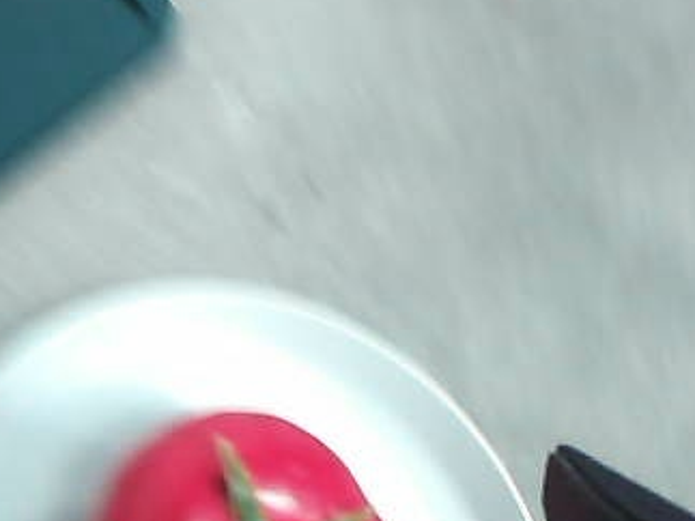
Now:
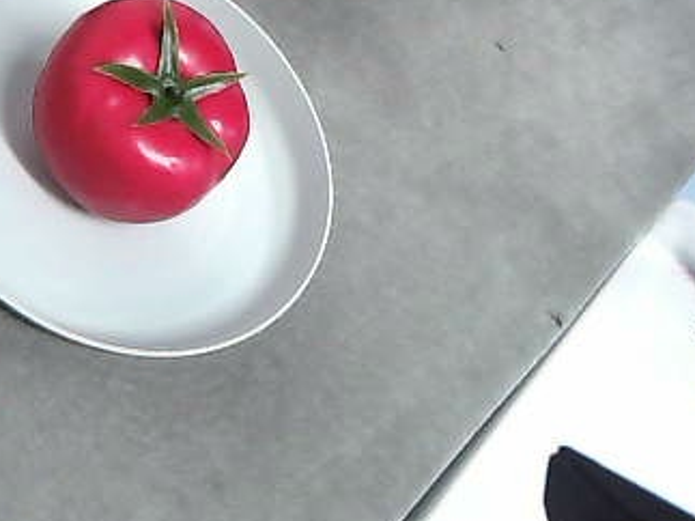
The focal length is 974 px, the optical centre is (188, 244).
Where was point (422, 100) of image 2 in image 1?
[621, 341]
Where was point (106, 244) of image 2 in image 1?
out of view
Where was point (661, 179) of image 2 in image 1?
out of view
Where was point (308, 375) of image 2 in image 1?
out of view
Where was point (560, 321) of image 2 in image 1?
out of view
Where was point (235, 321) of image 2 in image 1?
out of view
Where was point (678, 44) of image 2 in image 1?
out of view
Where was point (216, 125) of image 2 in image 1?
out of view
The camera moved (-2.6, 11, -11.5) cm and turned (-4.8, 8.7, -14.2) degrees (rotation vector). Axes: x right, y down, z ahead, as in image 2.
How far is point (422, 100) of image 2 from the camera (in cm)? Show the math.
Match in image 1: (621, 341)
Lens distortion: small
Corrected for the turn = (621, 341) rotated by (4.8, -8.7, 14.2) degrees = (428, 336)
Disparity in y = 336 - 100 = 236 px
Pixels from centre = 336 - 244 = 92 px
Depth = (focal length * move down - pixels from centre * move ahead) / disparity = (974 * 11 - 92 * (-11.5)) / 236 = (10714 - (-1058)) / 236 = 11772 / 236 = 49.9 cm
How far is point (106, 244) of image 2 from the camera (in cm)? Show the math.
Match in image 1: out of view, so can't triangulate
Depth by eye ≈ 38.0 cm
